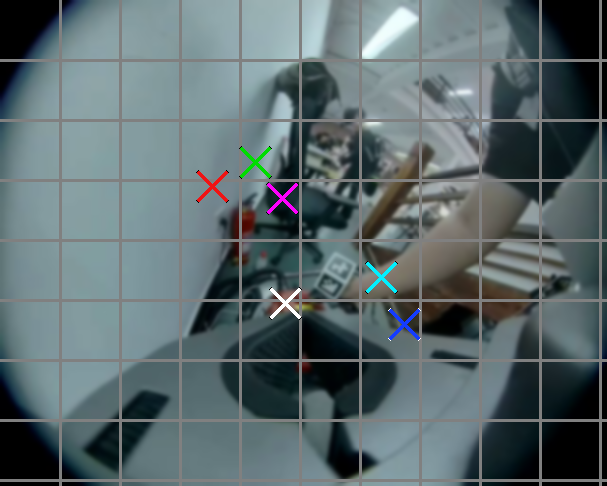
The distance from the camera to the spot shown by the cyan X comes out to 0.282 meters.
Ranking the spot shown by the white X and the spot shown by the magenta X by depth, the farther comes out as the spot shown by the magenta X.
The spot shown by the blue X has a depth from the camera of 0.950 meters.
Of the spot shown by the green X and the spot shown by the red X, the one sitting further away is the spot shown by the green X.
